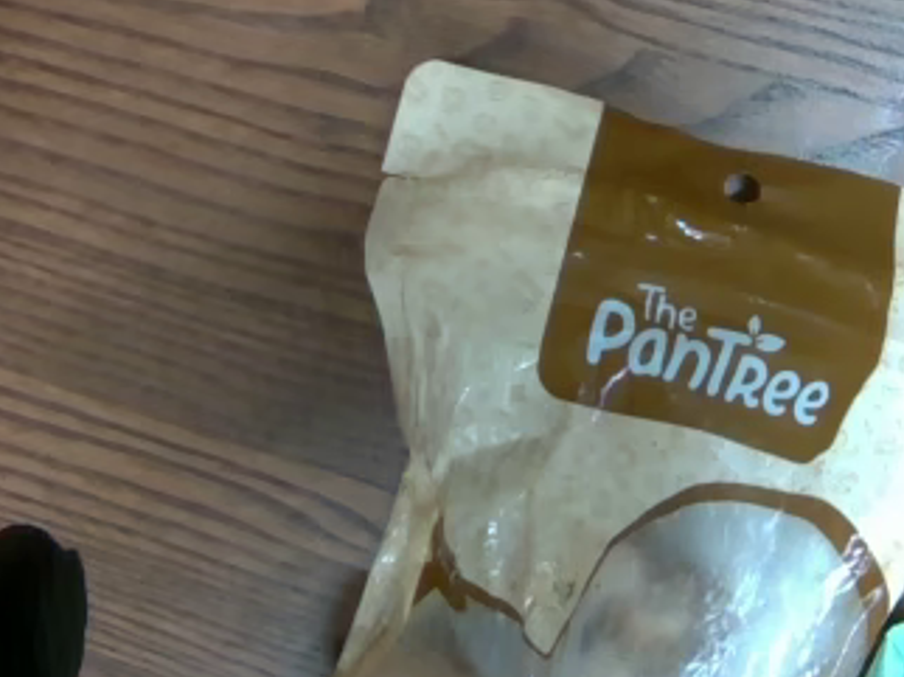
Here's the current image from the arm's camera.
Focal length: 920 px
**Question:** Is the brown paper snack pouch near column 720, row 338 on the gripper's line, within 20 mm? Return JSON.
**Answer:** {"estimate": false}

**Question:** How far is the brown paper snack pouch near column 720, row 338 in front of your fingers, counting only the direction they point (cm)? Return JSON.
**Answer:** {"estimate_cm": 8.8}

